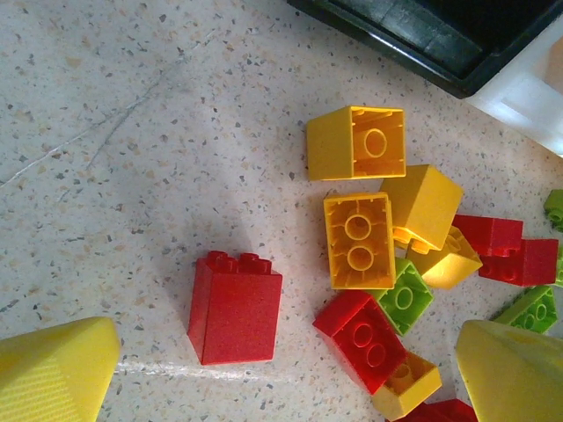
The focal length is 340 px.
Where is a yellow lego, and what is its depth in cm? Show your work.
Pixel: (354, 142)
Opposite edges: (307, 144), (404, 140)
Apparent size = √((404 − 307)² + (144 − 140)²) = 97 px
Physical size ≈ 4.7 cm
Depth = focal length × physical size ÷ apparent size = 340 × 4.7 ÷ 97 = 16.5 cm
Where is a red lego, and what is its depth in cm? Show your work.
Pixel: (237, 292)
Opposite edges: (228, 363), (241, 254)
Apparent size = √((241 − 228)² + (363 − 254)²) = 110 px
Physical size ≈ 4.9 cm
Depth = focal length × physical size ÷ apparent size = 340 × 4.9 ÷ 110 = 15.1 cm
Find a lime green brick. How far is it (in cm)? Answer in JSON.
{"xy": [532, 312], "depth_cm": 26.5}
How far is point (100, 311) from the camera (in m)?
0.148
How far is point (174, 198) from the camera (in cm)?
15.9
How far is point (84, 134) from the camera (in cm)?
14.2
